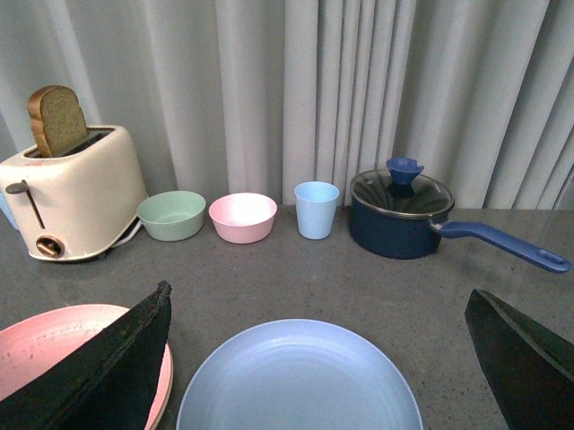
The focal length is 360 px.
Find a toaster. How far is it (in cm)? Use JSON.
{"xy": [73, 192], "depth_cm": 49.4}
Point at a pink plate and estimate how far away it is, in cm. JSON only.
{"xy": [45, 340], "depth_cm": 40.5}
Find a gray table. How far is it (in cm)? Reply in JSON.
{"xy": [359, 287], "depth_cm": 51.6}
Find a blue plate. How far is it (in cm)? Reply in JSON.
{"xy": [300, 381], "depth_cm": 38.1}
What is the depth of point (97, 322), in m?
0.423
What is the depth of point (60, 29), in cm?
56.1
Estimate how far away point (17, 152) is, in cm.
65.7
